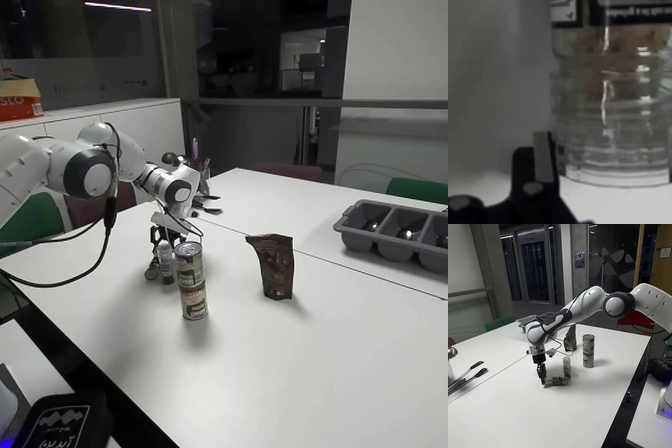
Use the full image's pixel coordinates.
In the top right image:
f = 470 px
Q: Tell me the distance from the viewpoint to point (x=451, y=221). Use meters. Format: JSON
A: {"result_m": 0.112}
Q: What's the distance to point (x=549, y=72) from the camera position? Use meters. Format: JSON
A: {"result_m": 0.158}
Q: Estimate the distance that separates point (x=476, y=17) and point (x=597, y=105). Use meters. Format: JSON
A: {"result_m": 0.047}
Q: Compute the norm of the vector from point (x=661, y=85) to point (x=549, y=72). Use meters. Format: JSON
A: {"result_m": 0.042}
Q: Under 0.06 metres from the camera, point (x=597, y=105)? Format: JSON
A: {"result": false}
